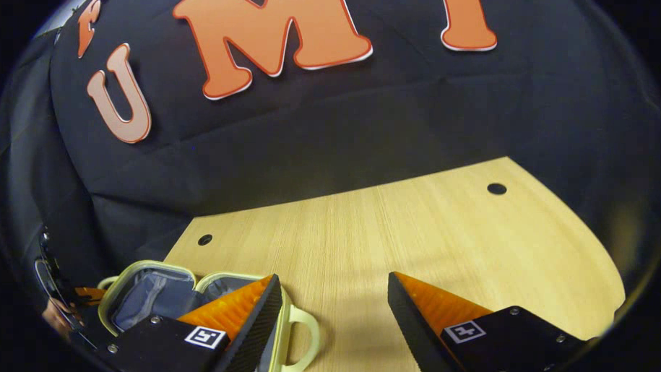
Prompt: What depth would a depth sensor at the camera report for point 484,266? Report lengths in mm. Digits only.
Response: 328

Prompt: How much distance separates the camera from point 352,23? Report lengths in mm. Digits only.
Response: 313

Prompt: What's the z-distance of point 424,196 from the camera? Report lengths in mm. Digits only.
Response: 542

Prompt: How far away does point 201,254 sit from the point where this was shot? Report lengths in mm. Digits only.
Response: 534

